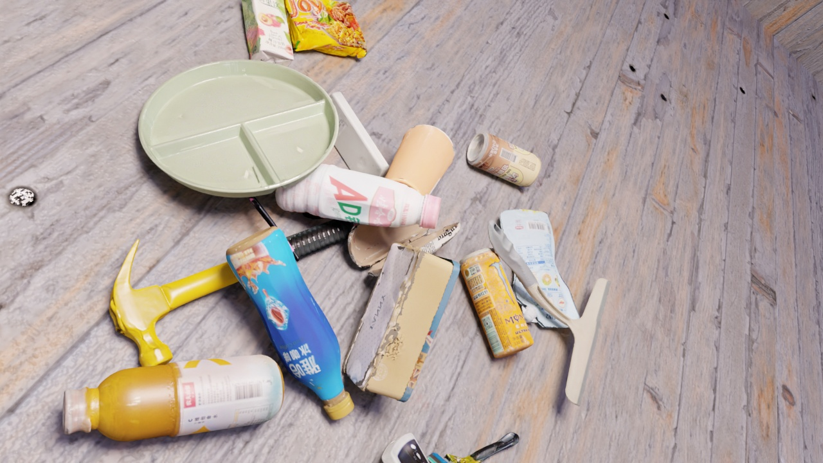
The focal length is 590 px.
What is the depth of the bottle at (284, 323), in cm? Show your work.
Edges: (249, 237), (342, 418)
Real size parallel to the image plane ≈ 21.8 cm
Apparent size = √((342 − 249)² + (418 − 237)²) = 203 px
Distance from the camera = focal length × real size / apparent size = 590 × 21.8 / 203 = 63.4 cm
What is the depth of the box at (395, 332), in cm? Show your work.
Edges: (427, 253), (373, 393)
Real size parallel to the image plane ≈ 17.1 cm
Apparent size = √((427 − 373)² + (393 − 253)²) = 150 px
Distance from the camera = focal length × real size / apparent size = 590 × 17.1 / 150 = 67.3 cm
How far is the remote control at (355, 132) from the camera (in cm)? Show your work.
Edges: (330, 94), (383, 175)
Real size parallel to the image plane ≈ 13.6 cm
Apparent size = √((383 − 330)² + (175 − 94)²) = 97 px
Distance from the camera = focal length × real size / apparent size = 590 × 13.6 / 97 = 82.7 cm
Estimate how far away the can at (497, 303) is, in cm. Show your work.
Edges: (474, 251), (515, 353)
Real size parallel to the image plane ≈ 15.3 cm
Apparent size = √((515 − 474)² + (353 − 251)²) = 110 px
Distance from the camera = focal length × real size / apparent size = 590 × 15.3 / 110 = 82.1 cm
